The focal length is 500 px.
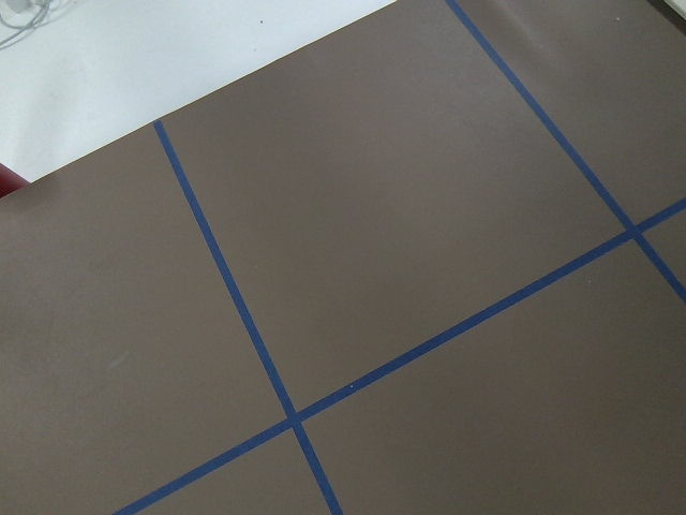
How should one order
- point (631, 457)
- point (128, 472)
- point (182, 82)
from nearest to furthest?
point (631, 457) < point (128, 472) < point (182, 82)

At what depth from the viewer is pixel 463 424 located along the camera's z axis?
0.487m

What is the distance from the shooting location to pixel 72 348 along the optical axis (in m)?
0.548

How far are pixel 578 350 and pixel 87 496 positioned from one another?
0.515 m

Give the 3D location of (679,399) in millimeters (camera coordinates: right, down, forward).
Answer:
(323, 135, 475)

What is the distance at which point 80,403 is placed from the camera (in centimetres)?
52.9

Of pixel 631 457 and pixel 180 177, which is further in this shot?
pixel 180 177

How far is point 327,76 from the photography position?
24.54 inches

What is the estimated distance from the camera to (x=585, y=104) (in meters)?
0.578

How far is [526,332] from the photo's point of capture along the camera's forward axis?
0.508m

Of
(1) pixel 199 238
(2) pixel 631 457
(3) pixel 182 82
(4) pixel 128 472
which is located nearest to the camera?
(2) pixel 631 457

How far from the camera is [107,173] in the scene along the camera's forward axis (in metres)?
0.611

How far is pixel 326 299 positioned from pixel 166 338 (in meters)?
0.179

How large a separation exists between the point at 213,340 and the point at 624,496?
42.6cm

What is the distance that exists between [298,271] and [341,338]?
88 millimetres

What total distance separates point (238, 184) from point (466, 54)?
1.058 ft

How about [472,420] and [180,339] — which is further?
[180,339]

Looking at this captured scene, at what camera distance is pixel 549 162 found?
1.840ft

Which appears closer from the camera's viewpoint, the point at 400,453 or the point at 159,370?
the point at 400,453

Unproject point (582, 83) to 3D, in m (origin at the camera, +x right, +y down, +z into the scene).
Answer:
(0.283, -0.208, 0.587)

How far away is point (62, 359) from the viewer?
545mm

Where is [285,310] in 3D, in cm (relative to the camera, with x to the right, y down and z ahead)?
(-6.2, 5.5, 53.9)

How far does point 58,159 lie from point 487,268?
0.635 metres
